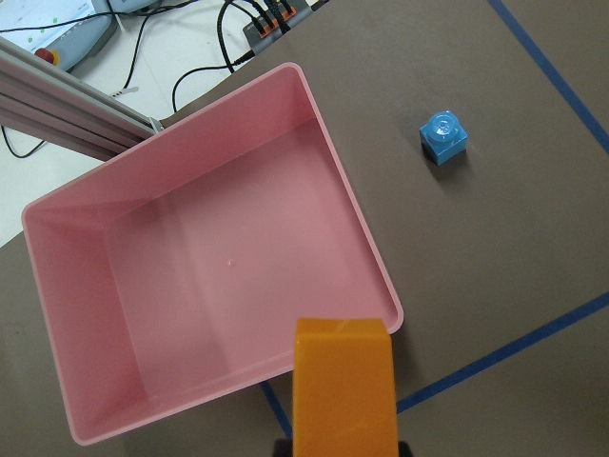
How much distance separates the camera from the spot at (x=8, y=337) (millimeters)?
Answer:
Close to 568 mm.
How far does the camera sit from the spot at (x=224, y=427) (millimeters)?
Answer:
Roughly 464 mm.
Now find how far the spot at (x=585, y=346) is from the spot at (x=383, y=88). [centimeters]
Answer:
About 30.4 cm apart.
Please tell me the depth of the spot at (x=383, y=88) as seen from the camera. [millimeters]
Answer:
I'd estimate 456 mm.
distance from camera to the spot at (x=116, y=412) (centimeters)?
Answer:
44.5 cm from the camera.
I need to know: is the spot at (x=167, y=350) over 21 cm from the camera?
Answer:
yes
